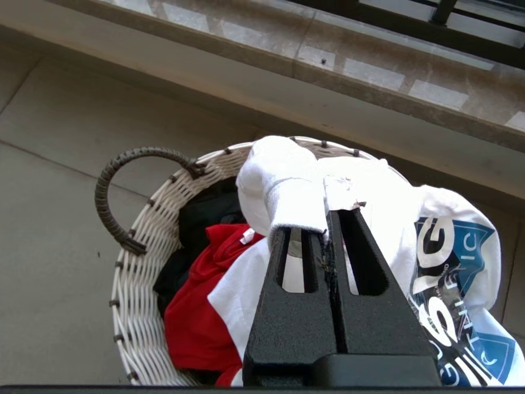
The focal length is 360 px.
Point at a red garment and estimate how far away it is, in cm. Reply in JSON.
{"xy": [199, 340], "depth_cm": 39.5}
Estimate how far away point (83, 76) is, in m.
0.87
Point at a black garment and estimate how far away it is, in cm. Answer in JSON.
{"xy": [211, 209], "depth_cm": 44.2}
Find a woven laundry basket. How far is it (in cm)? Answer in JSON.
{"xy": [147, 242], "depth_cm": 43.0}
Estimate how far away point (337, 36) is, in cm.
55.9
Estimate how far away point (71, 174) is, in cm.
79.4
